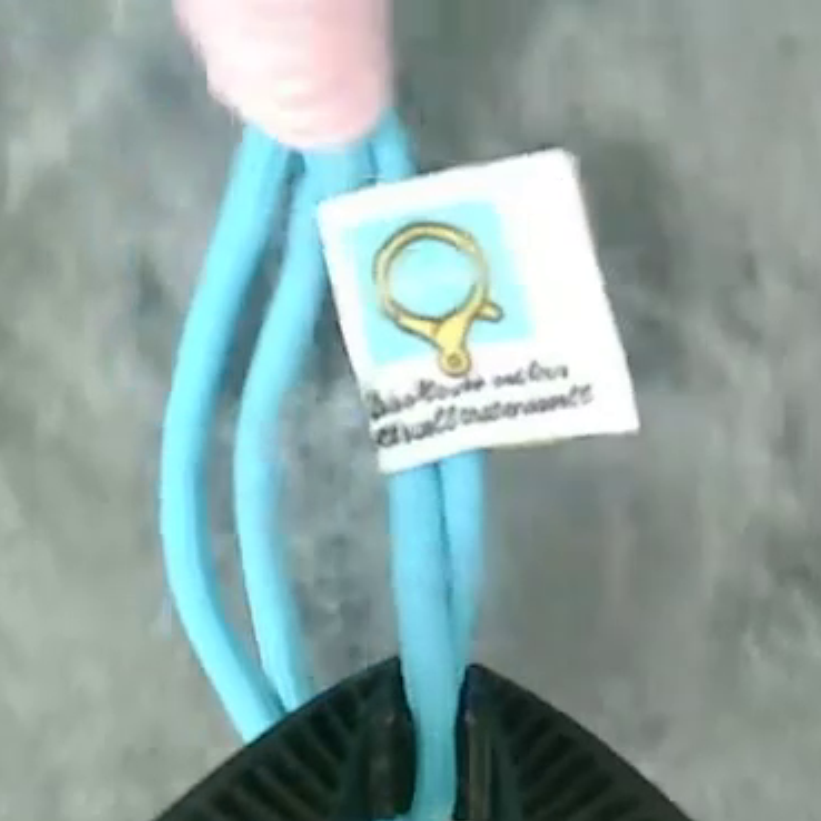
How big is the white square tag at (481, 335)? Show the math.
Physical size ≈ 3.0 cm
Opposite edges: (446, 173), (505, 447)
Apparent size = √((505 - 446)² + (447 - 173)²) = 280 px
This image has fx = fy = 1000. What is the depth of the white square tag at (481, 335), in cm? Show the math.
Depth = focal length · physical size / apparent size = 1000 · 3.0 / 280 = 10.7 cm
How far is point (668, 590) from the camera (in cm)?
13.7
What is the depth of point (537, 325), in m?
0.110
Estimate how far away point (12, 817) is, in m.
0.153
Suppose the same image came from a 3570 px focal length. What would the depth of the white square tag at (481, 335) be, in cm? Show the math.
Depth = focal length · physical size / apparent size = 3570 · 3.0 / 280 = 38.2 cm
